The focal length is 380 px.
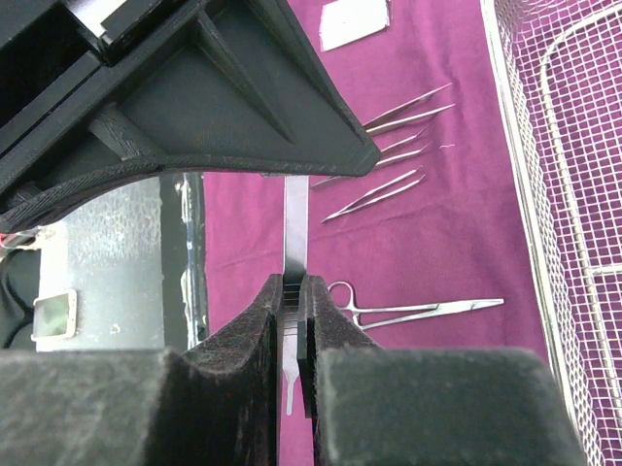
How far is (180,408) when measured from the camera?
0.04 meters

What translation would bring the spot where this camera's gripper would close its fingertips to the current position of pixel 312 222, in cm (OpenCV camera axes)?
(0.6, -2.9, 20.0)

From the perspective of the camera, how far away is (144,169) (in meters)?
0.10

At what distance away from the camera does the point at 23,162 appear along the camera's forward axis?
9.1 cm

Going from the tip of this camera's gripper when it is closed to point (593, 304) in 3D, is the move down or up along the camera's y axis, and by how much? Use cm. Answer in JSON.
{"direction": "down", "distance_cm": 2.1}

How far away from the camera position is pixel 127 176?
10.2 cm

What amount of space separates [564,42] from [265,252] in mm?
287

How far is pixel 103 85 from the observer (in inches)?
3.76

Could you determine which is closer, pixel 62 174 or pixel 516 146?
pixel 62 174

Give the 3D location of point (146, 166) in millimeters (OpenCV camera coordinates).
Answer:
(-45, -19, 104)

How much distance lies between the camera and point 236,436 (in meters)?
0.06

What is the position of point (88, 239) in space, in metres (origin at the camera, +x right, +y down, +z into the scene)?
(-0.378, 0.008, 0.641)

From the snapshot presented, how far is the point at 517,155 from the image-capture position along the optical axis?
18.7 cm

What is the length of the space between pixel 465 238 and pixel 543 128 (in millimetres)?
84

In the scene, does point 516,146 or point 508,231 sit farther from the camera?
point 508,231

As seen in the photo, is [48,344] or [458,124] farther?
[48,344]

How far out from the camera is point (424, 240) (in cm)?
28.2

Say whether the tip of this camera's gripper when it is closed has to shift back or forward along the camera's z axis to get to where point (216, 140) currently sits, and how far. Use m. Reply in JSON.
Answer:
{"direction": "back", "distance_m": 0.029}

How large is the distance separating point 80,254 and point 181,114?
2.155 feet

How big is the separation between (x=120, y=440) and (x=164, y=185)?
526mm

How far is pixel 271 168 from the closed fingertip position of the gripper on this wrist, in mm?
46

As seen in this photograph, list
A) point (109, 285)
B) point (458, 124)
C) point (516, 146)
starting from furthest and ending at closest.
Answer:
1. point (109, 285)
2. point (458, 124)
3. point (516, 146)

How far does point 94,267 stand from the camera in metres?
0.62

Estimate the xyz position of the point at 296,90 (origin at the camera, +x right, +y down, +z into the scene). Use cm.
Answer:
(-0.5, -4.9, 12.9)

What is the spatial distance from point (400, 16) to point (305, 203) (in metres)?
0.25

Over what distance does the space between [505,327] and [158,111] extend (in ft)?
0.76

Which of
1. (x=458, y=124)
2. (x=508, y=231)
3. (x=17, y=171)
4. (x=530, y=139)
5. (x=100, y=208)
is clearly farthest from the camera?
(x=100, y=208)
